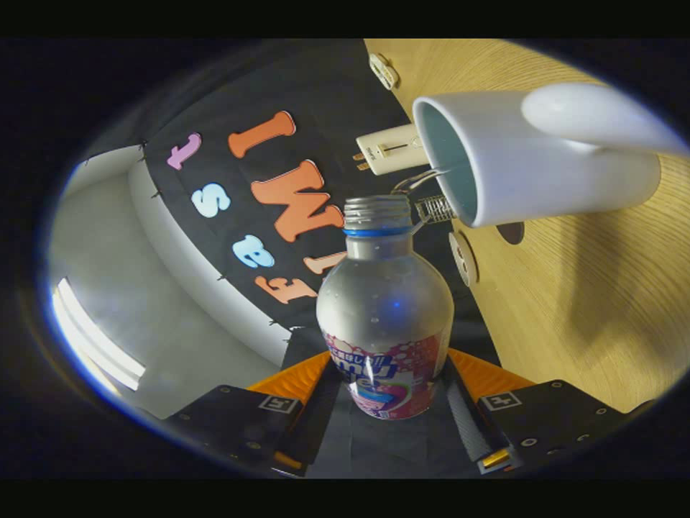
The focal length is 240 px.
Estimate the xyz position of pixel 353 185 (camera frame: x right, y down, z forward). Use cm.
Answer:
(2.3, -30.8, 82.2)

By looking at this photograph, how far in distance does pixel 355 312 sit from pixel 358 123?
0.795m

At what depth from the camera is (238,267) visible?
3.958ft

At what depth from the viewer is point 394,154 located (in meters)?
0.419

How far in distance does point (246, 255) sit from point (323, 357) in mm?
1128

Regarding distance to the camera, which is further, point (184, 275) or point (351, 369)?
point (184, 275)

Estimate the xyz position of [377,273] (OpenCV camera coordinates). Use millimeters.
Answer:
(13, 7, 94)

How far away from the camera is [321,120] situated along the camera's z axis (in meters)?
0.682

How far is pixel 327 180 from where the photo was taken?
82.6 centimetres

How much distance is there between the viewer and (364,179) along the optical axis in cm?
79.9

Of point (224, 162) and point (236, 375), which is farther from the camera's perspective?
point (236, 375)

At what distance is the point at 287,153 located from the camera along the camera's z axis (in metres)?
0.781

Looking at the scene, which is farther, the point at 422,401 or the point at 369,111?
the point at 369,111

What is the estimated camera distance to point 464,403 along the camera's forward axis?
0.239ft

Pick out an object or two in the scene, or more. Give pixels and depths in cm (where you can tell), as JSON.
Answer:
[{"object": "clear plastic bottle", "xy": [384, 302]}, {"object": "round wooden coaster", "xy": [464, 257]}, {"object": "wooden table", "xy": [599, 302]}, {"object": "white cup", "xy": [535, 165], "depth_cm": 4.8}, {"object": "small metal clip", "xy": [430, 207], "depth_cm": 55.4}]

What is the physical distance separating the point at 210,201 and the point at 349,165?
2.262 feet

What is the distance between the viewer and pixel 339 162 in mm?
776

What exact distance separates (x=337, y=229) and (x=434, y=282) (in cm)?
87.6
